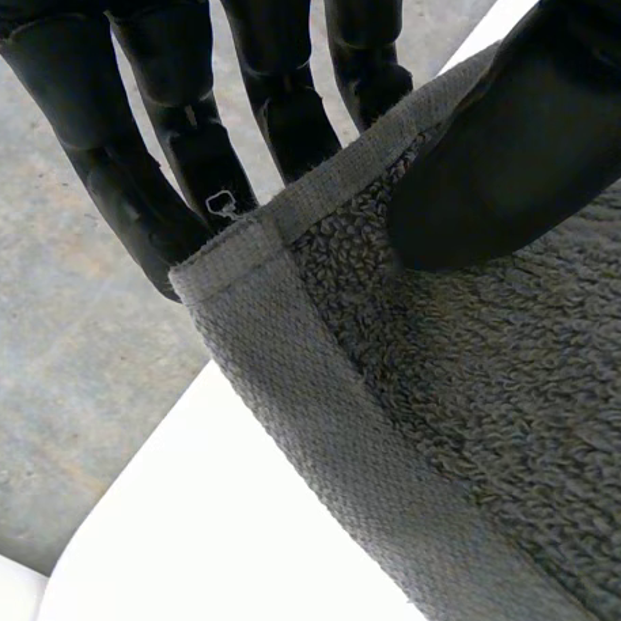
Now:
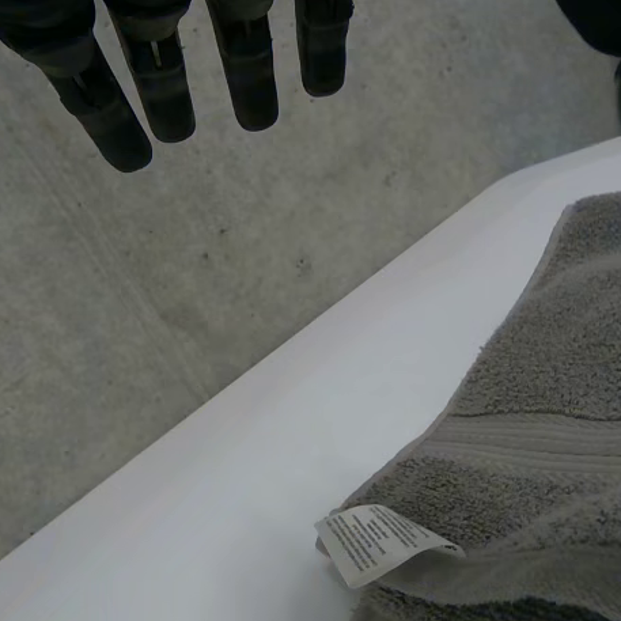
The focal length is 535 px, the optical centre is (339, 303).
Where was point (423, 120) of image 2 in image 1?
out of view
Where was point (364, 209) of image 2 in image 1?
out of view
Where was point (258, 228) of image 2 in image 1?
out of view
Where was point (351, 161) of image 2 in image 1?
out of view
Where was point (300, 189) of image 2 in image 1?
out of view
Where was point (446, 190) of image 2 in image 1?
out of view
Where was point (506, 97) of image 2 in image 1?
out of view
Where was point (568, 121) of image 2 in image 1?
out of view
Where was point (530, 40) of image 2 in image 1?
out of view
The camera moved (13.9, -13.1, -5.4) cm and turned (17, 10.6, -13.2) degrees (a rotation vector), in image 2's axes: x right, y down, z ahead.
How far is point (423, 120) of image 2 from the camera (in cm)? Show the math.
In image 1: out of view, so can't triangulate
Depth by eye: about 87.3 cm
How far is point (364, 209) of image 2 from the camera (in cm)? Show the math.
In image 1: out of view, so can't triangulate
Depth by eye: about 80.3 cm
